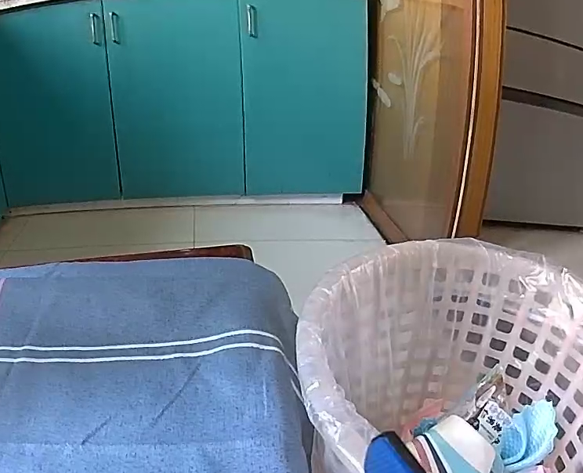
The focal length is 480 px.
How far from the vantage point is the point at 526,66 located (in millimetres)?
1456

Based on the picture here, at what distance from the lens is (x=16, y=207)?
4.956ft

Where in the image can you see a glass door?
[411,30]

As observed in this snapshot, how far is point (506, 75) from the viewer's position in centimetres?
146.2

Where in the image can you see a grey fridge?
[560,15]

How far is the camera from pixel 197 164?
5.221 feet

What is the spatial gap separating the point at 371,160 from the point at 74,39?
1.06m

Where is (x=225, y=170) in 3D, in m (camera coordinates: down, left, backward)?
(-0.225, 0.218, -1.621)

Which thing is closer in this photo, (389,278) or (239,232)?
(389,278)

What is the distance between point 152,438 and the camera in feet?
0.79

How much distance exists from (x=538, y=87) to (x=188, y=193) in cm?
131.2

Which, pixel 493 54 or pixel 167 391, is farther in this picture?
pixel 493 54

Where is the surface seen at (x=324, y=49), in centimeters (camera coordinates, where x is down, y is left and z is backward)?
(-61.0, -13.4, -150.7)

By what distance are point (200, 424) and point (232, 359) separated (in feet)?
0.19

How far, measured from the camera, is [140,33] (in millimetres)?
1370

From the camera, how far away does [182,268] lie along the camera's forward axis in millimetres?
401

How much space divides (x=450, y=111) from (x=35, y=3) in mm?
1234

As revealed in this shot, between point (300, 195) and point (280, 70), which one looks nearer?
point (280, 70)

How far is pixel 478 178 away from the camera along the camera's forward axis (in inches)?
51.99
